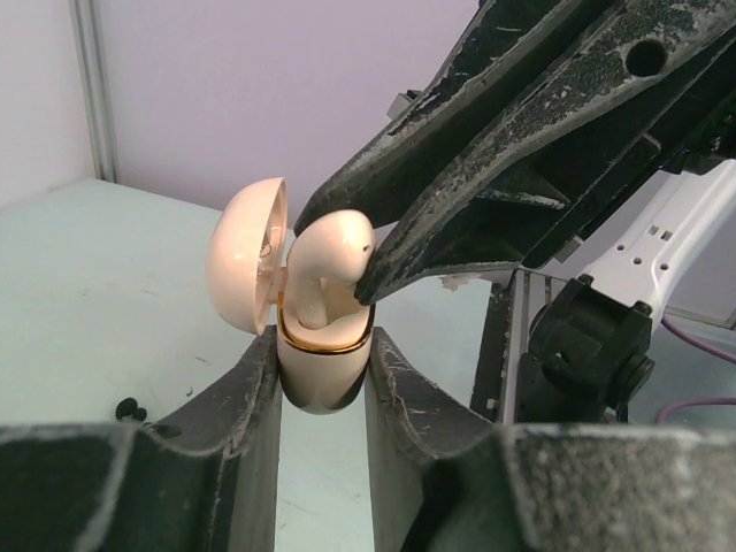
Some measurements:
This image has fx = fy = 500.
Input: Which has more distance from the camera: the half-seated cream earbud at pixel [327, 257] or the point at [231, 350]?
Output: the point at [231, 350]
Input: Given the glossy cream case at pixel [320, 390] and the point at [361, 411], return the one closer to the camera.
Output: the glossy cream case at pixel [320, 390]
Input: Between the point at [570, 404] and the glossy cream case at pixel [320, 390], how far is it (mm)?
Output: 377 millimetres
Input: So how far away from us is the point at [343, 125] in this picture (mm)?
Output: 718 millimetres
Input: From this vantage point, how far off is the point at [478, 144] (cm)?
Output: 10.6 centimetres
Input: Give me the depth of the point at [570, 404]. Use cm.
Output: 43.0 centimetres
